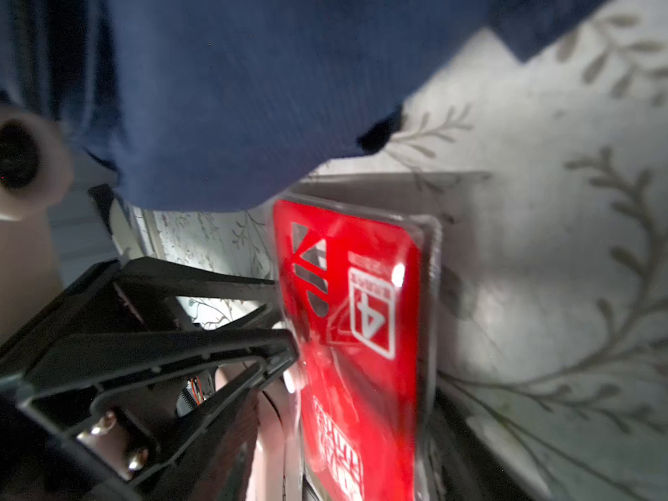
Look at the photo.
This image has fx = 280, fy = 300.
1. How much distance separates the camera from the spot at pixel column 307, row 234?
Maybe 10.2 centimeters.
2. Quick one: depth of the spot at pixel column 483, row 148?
Close to 6.5 centimeters.
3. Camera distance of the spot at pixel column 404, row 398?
Roughly 8.7 centimeters from the viewpoint.
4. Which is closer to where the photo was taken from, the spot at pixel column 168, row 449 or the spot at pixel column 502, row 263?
The spot at pixel column 502, row 263 is nearer.
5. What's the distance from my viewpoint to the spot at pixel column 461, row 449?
Roughly 6.6 centimeters from the viewpoint.
